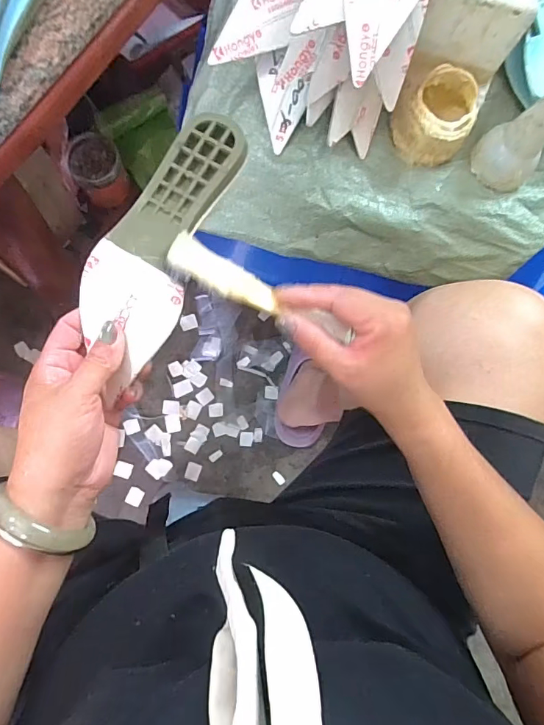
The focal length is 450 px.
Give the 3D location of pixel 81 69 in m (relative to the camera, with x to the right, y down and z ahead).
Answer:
(-0.184, -0.282, 0.430)

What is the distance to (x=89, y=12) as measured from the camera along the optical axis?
0.414 metres

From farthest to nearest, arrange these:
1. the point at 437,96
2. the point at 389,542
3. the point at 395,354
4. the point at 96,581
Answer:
the point at 437,96 → the point at 389,542 → the point at 96,581 → the point at 395,354

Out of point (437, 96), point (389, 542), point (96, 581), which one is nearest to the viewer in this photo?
point (96, 581)

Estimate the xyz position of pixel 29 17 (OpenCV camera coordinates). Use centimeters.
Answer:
(-21.7, -30.8, 39.9)

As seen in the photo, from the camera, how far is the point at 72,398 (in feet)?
0.933

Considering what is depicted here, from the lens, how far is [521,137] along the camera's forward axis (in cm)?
46.1

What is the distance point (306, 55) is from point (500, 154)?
0.231 metres

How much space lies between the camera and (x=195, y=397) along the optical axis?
2.767ft

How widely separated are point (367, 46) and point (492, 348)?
29.1 centimetres

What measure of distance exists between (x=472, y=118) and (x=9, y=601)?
58.8cm

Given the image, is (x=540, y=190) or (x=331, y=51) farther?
(x=540, y=190)

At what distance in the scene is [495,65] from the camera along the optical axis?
468 mm

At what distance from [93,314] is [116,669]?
0.216 metres

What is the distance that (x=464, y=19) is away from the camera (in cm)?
43.3

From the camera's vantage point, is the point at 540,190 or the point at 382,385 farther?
the point at 540,190

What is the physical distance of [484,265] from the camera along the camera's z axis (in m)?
0.536

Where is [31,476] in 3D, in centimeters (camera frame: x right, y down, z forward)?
(-14.8, 7.0, 27.5)

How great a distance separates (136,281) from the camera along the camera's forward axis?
0.314 metres

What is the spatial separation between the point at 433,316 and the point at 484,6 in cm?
29.3

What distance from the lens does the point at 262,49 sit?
46.6 cm

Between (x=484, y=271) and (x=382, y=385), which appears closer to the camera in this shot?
(x=382, y=385)

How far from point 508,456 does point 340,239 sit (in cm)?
29.2
